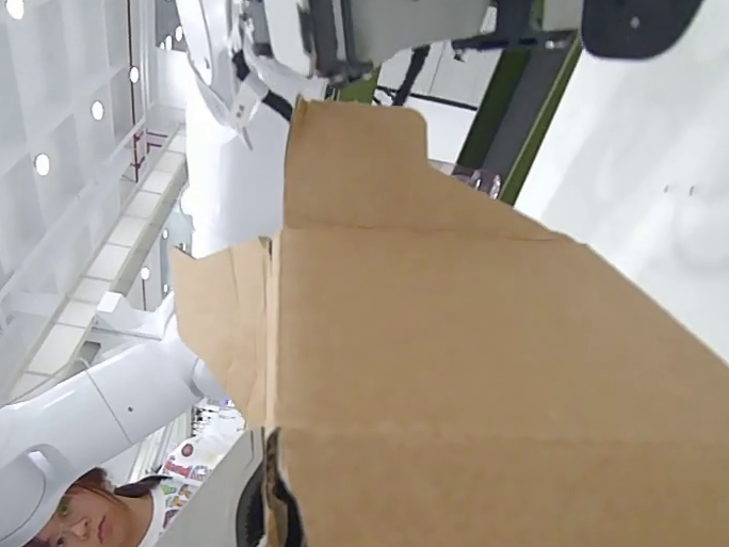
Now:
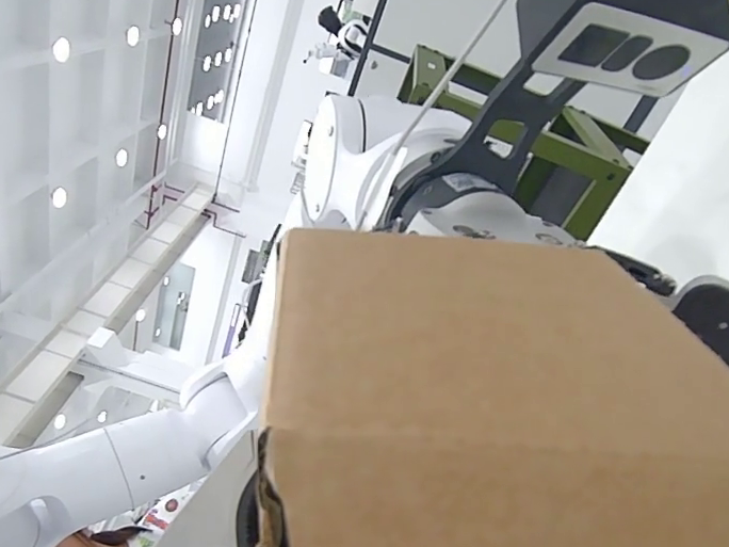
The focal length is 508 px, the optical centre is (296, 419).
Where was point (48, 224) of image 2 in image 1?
[37, 194]
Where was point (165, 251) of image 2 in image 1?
[159, 202]
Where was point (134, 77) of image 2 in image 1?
[96, 21]
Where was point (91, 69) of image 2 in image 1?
[49, 22]
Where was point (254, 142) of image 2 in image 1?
hidden
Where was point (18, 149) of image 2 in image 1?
out of view
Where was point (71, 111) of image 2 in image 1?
[38, 70]
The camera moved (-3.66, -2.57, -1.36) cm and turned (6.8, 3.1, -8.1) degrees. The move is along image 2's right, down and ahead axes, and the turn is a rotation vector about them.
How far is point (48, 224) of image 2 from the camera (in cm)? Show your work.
Same point in image 1: (37, 194)
Lens distortion: small
Corrected for the turn = (37, 194) rotated by (-6.8, -3.1, 8.1) degrees = (45, 223)
Parallax in x = 45 - 48 = -3 px, too small to triangulate
Depth ~ 531.6 cm
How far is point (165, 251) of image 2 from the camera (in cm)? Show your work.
Same point in image 1: (159, 202)
Lens distortion: small
Corrected for the turn = (159, 202) rotated by (-6.8, -3.1, 8.1) degrees = (163, 249)
Parallax in x = 163 - 165 = -2 px, too small to triangulate
Depth ~ 640.1 cm
